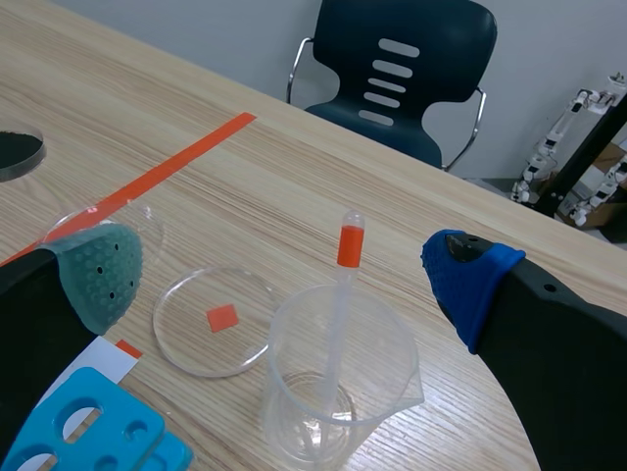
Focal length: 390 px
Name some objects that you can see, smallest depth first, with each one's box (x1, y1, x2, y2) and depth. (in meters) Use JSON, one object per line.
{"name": "plastic dropper pipette", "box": [319, 210, 365, 455], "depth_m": 0.206}
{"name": "orange tape strip", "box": [337, 226, 364, 268], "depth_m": 0.207}
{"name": "white paper card", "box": [20, 337, 138, 471], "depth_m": 0.253}
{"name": "orange tape strip", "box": [116, 340, 142, 359], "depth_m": 0.262}
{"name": "clear plastic beaker", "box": [262, 286, 423, 470], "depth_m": 0.264}
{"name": "clear petri dish", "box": [153, 268, 278, 378], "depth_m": 0.288}
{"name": "orange tape strip", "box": [207, 304, 238, 333], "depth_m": 0.292}
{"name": "clear petri dish", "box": [39, 202, 165, 267], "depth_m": 0.344}
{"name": "clear petri dish", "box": [0, 119, 46, 183], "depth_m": 0.373}
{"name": "orange tape strip", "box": [0, 113, 256, 266], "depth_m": 0.389}
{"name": "dark blue chair", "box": [287, 0, 497, 171], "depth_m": 1.053}

